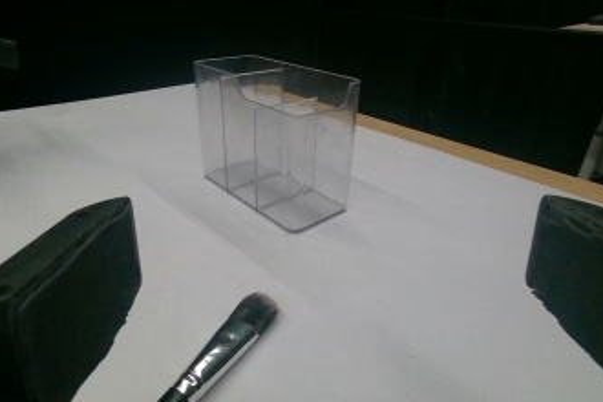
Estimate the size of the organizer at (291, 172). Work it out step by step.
True span: about 12.8 cm
Edge pixels: (262, 213), (278, 60)
Span in pixels = sqrt((278 - 262)^2 + (213 - 60)^2) = 154 px
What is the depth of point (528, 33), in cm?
100.9
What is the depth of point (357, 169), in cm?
39.1
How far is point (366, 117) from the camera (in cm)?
61.7
